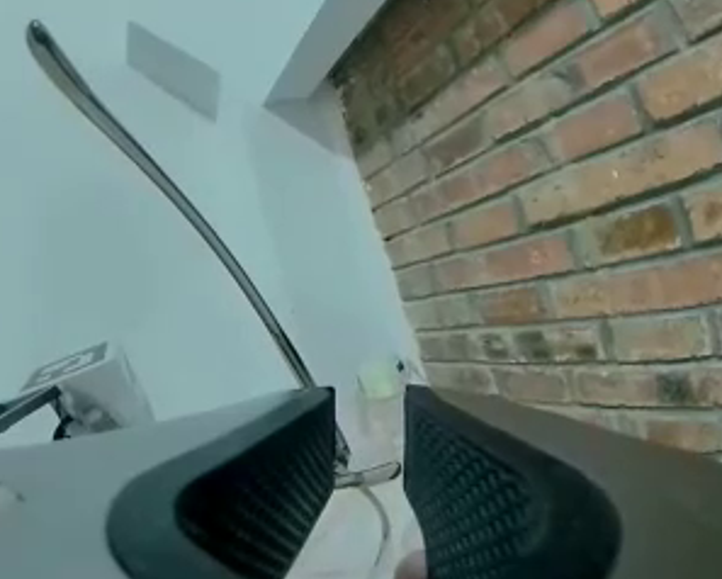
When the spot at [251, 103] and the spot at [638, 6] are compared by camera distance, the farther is the spot at [251, 103].
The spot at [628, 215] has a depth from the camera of thirty-two centimetres.
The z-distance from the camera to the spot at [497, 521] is seven centimetres.
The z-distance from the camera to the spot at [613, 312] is thirty-seven centimetres.
